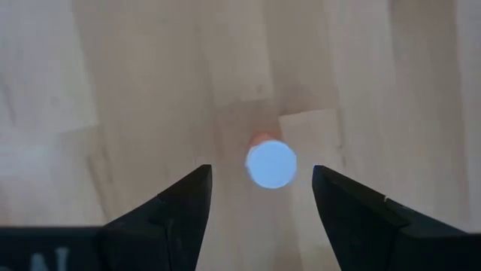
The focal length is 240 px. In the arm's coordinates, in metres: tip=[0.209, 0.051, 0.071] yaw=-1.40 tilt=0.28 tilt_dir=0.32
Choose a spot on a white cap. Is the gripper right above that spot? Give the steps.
White cap: pixel (271, 162)
Where the gripper would land: (261, 165)
Gap right in the picture ≈ 0.005 m
Gap up in the picture ≈ 0.002 m
Picture right, in the arm's axes = (cos(yaw), sin(yaw)) = (cos(-1.40), sin(-1.40)) = (0.170, -0.985)
Picture up, in the arm's axes = (-sin(yaw), cos(yaw)) = (0.985, 0.170)
Move = gap right · picture right + gap up · picture up = 0.005 · (0.170, -0.985) + 0.002 · (0.985, 0.170) = (0.003, -0.005) m
New position = tip + move = (0.209, 0.051) + (0.003, -0.005) = (0.212, 0.046) m
Length of the move = √(0.003² + (-0.005)²) = 0.006 m
Lined up (within 0.02 m)? 0.006 < 0.02, so yes
